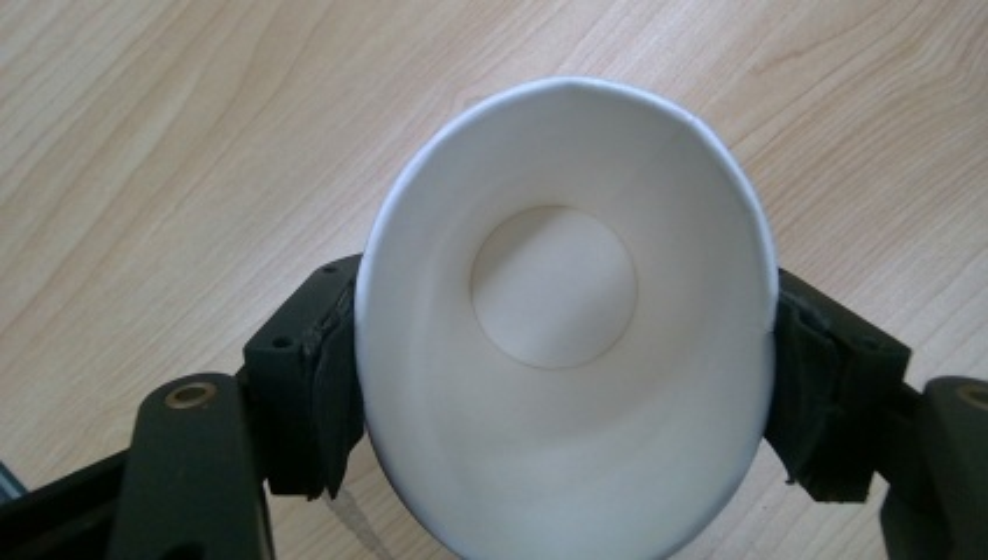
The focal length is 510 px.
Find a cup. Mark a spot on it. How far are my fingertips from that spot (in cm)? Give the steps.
Where the fingertips would meet: at (537, 313), depth: about 11.4 cm
Cup: at (565, 360), depth: about 15.5 cm
Ahead = object depth - fingertip depth = 15.5 - 11.4 = 4.1 cm
Right of the fingertips: about 1.2 cm
Down from the fingertips: about 1.7 cm
Straight-line distance = sqrt(ahead^2 + right^2 + down^2) = sqrt(4.1^2 + 1.2^2 + 1.7^2) = 4.6 cm
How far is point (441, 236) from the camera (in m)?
0.11
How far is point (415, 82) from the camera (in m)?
0.17
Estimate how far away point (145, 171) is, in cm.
17.3
